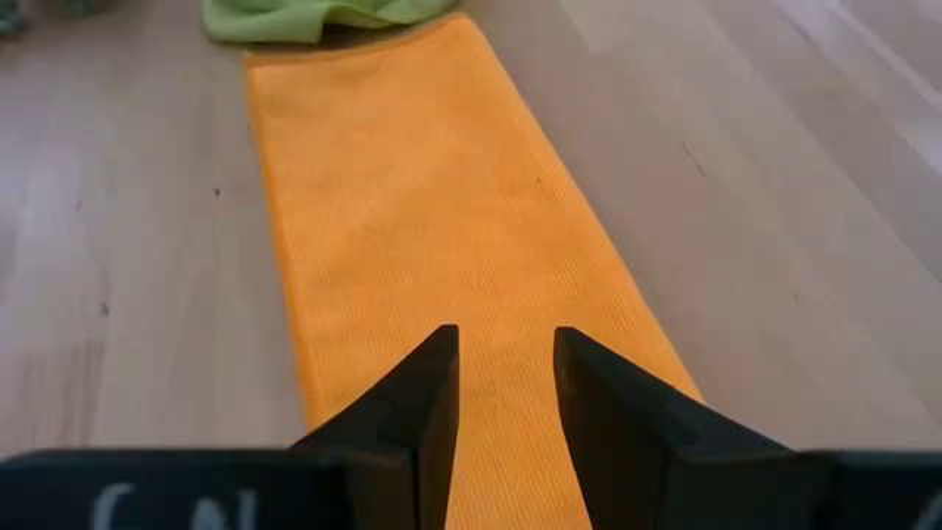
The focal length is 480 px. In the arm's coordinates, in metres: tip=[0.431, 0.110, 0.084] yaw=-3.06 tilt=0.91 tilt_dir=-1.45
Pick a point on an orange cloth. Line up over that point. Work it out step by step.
Orange cloth: at (439, 230)
Where the gripper would land: (512, 433)
Gap right in the picture: about -0.031 m
Gap up in the picture: about 0.094 m
Picture right, in the arm's axes = (cos(yaw), sin(yaw)) = (cos(-3.06), sin(-3.06)) = (-0.997, -0.082)
Picture up, in the arm's axes = (-sin(yaw), cos(yaw)) = (0.082, -0.997)
Move = gap right * picture right + gap up * picture up = -0.031 * (-0.997, -0.082) + 0.094 * (0.082, -0.997) = (0.039, -0.091) m
Goal = tip + move = (0.431, 0.110) + (0.039, -0.091) = (0.470, 0.019) m
Length of the move = sqrt(0.039^2 + (-0.091)^2) = 0.099 m
Lined up before moving (within 0.02 m)? 0.099 >= 0.02, so no
